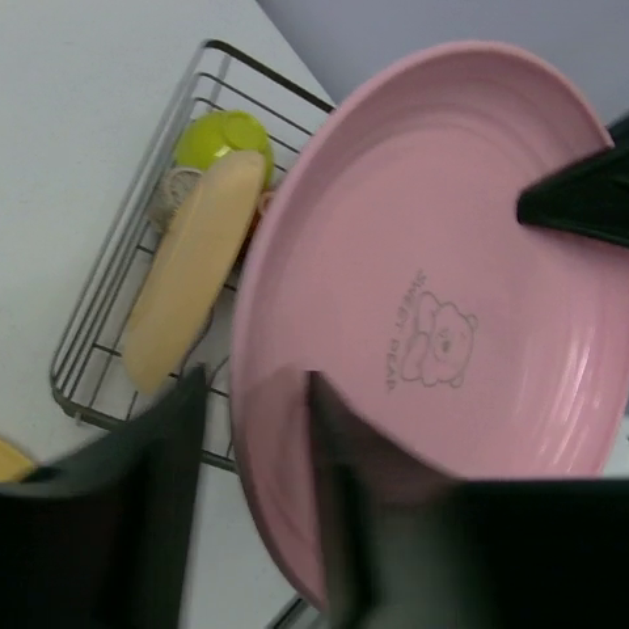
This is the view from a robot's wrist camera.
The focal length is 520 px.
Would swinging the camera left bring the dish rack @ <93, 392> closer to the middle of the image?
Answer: yes
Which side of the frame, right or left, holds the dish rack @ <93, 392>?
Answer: left
